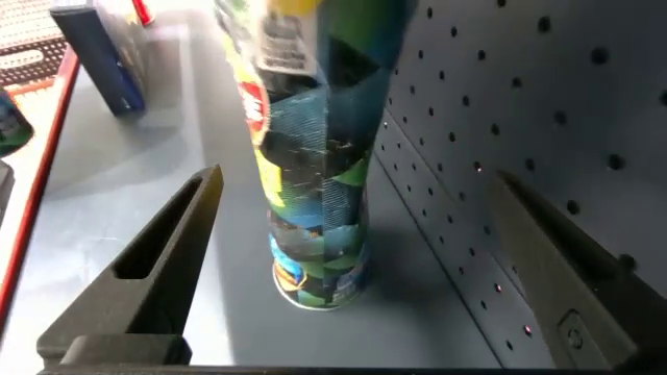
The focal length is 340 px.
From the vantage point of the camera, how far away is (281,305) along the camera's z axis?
0.243 metres

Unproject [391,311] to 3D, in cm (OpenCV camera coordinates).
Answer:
(4.1, 8.8, 23.7)

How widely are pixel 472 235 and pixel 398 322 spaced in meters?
0.080

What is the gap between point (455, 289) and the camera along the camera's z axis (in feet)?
0.785

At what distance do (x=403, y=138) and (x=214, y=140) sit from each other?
0.201 m

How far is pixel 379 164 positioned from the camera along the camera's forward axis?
0.325 metres

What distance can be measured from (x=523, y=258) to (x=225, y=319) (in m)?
0.203

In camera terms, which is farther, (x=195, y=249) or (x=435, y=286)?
(x=435, y=286)

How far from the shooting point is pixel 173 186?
1.024ft

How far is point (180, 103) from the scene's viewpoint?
0.398m

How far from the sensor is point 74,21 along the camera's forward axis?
0.293 metres

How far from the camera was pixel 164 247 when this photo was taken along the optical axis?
0.088 metres

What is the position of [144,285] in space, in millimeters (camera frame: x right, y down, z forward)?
(-40, 21, 73)

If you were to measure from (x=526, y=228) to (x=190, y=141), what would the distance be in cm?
33.4

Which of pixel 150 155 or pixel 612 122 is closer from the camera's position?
pixel 612 122

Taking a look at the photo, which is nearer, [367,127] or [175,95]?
[367,127]

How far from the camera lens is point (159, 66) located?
446mm
